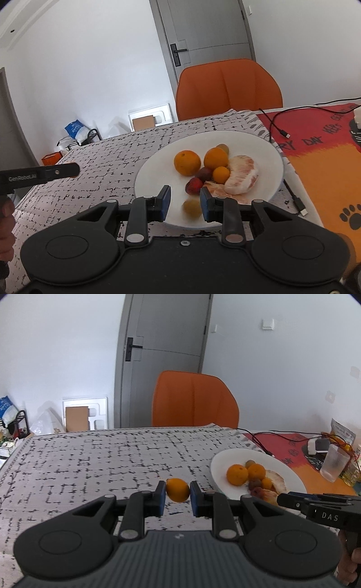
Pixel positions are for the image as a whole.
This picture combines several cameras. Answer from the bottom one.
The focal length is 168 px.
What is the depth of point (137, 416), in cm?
166.2
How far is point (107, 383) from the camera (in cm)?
140.9
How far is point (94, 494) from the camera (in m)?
0.23
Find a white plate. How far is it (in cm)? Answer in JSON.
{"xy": [222, 462], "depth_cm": 32.2}
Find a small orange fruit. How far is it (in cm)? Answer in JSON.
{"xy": [177, 489], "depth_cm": 13.1}
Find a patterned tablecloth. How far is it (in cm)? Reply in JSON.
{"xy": [95, 466], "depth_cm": 29.4}
